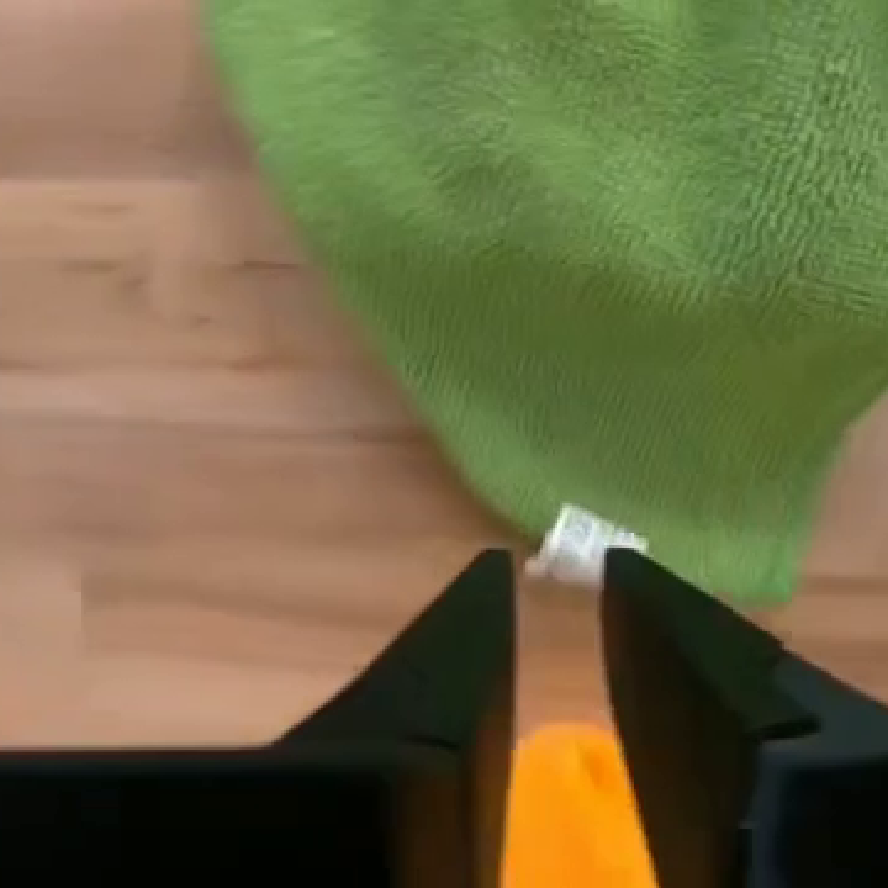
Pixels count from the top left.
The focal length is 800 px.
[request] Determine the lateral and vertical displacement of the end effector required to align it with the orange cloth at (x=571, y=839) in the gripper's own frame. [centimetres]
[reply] 0.6 cm right, 8.2 cm down
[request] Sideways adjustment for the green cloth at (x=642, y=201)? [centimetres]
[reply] 1.9 cm right
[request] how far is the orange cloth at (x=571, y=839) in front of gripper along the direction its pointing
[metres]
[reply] 0.033 m
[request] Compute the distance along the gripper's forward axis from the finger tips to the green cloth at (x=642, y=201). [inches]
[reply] 2.6 in
